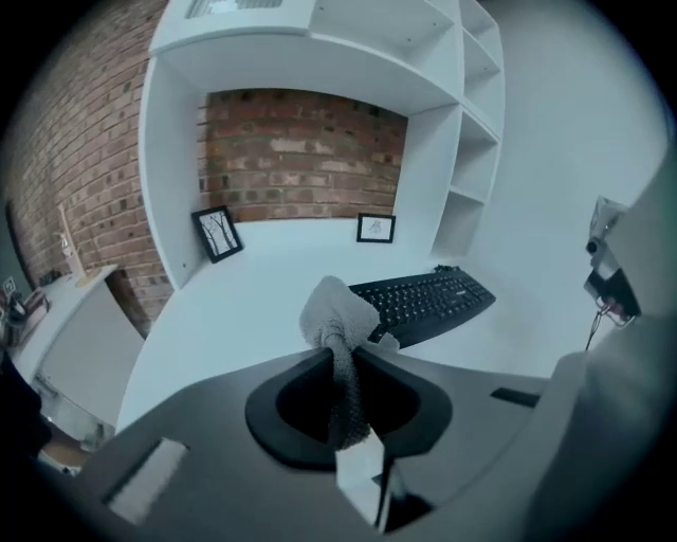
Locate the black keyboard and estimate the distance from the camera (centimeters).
x=424, y=301, 30.5cm

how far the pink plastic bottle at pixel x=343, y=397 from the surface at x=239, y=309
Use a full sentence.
The camera can't see the pink plastic bottle from here.

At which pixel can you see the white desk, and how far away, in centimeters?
x=234, y=319, 24.7cm

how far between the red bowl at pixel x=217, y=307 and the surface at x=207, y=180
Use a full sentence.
I can't spot any red bowl.

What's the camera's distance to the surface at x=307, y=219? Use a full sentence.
The depth of the surface at x=307, y=219 is 54.7cm.

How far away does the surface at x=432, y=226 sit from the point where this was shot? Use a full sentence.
The surface at x=432, y=226 has a depth from the camera of 45.6cm.

